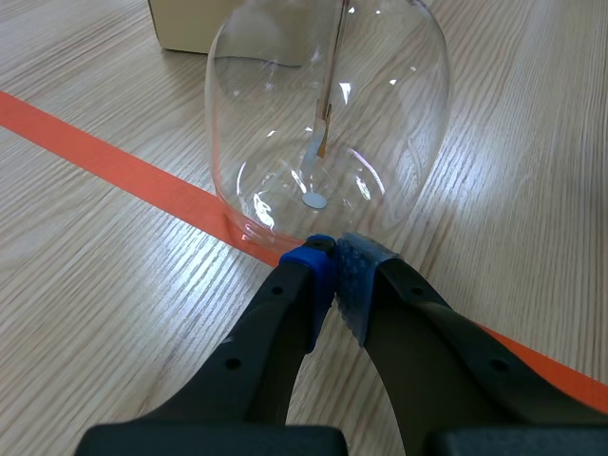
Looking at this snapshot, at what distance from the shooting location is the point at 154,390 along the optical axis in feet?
0.430

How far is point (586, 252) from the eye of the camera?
18.0 centimetres

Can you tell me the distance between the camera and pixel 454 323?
0.252ft

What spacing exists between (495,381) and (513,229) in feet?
0.469

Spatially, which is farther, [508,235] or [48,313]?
[508,235]

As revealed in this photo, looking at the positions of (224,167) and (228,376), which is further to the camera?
(224,167)

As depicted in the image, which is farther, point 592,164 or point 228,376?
point 592,164

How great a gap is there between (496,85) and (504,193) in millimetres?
99

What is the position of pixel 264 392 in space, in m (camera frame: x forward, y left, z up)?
(0.065, 0.007, -0.027)

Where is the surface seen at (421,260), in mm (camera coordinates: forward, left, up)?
(169, -52, -11)

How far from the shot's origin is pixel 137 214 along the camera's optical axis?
0.171 m

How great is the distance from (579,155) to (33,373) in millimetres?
289

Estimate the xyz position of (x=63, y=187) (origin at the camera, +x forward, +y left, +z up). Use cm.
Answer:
(17.6, 11.6, 2.3)

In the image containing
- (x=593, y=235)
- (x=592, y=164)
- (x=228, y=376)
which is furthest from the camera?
(x=592, y=164)

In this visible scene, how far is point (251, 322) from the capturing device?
0.078 m

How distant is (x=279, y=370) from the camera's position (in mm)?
78

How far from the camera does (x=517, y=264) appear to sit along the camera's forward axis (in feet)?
0.566

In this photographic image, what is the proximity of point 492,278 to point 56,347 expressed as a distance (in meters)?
0.180

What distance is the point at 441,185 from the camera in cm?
19.6

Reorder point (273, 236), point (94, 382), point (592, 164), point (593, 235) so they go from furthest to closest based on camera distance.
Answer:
1. point (592, 164)
2. point (593, 235)
3. point (273, 236)
4. point (94, 382)

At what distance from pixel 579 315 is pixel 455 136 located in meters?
0.114

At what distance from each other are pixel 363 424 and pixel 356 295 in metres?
0.052

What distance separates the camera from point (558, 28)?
0.994 feet
